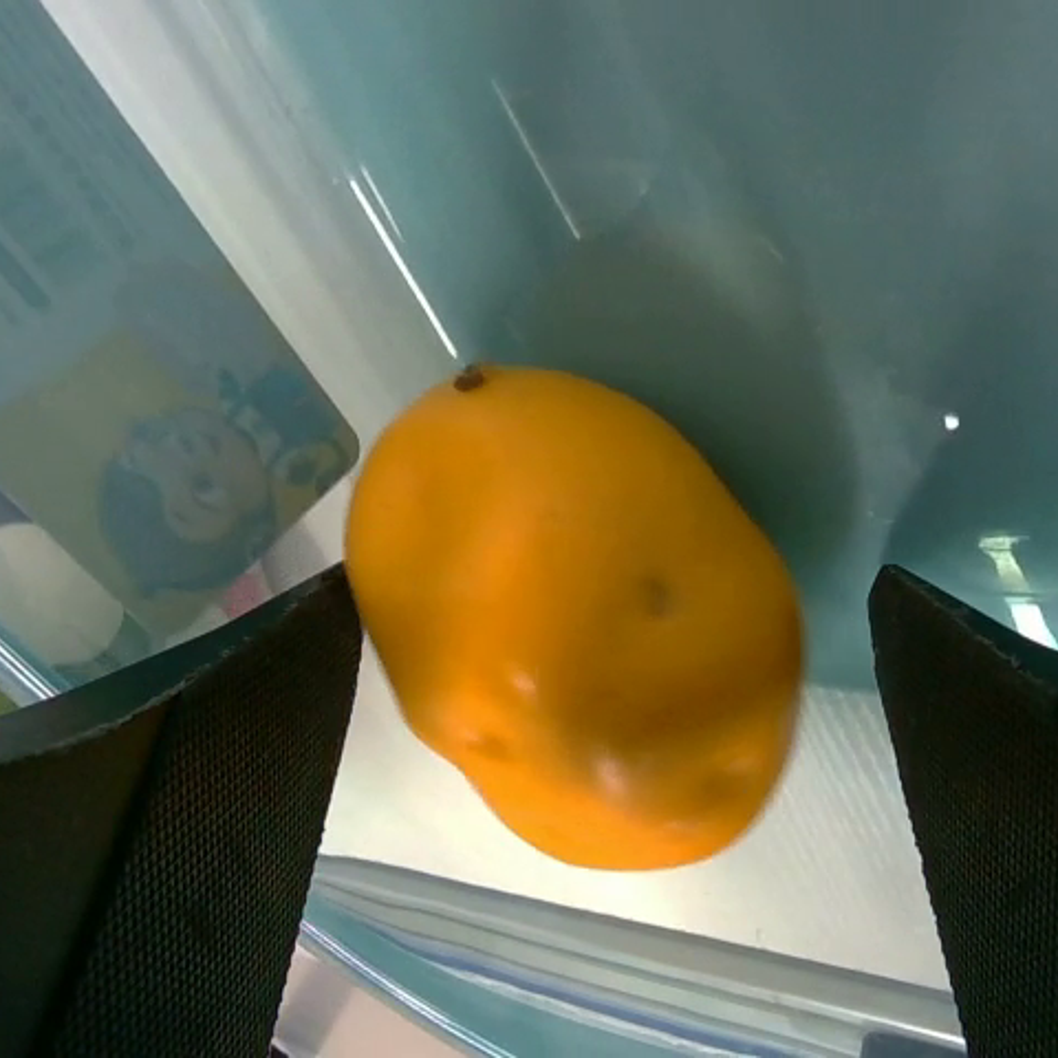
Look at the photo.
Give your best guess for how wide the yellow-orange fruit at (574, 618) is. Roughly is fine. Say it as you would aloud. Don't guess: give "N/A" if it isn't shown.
Sixty-four millimetres.
